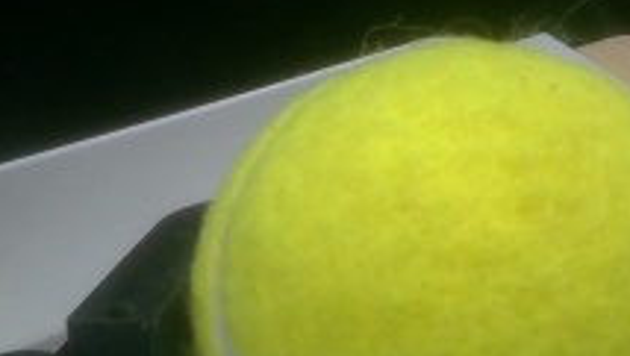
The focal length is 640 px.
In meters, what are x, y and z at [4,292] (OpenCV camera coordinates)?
(-0.124, 0.047, 0.271)

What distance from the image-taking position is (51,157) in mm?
254

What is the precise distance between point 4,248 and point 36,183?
0.030m

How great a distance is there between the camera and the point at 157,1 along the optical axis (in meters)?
0.990

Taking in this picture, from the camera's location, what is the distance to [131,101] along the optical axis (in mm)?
1083

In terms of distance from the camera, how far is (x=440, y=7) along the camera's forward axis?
1.146m

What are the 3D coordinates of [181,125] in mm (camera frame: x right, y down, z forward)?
(-53, -21, 266)

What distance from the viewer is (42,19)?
0.963 m

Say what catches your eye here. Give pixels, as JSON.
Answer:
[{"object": "ball", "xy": [469, 298]}]

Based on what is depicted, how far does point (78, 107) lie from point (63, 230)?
0.851 meters

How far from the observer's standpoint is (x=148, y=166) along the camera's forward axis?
269 millimetres

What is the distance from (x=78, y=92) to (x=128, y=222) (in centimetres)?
83.6

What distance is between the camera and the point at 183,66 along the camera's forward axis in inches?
42.12

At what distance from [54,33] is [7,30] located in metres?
0.060

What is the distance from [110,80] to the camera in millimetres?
1052
